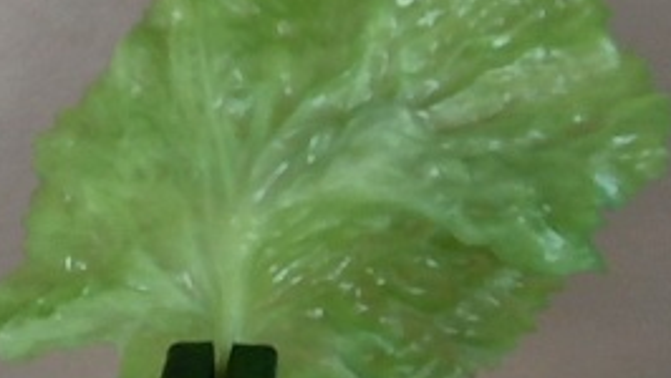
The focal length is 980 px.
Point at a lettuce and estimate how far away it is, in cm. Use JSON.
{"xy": [336, 172], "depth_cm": 17.6}
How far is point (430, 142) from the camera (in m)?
0.177
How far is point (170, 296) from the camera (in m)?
0.176
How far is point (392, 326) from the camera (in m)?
0.176
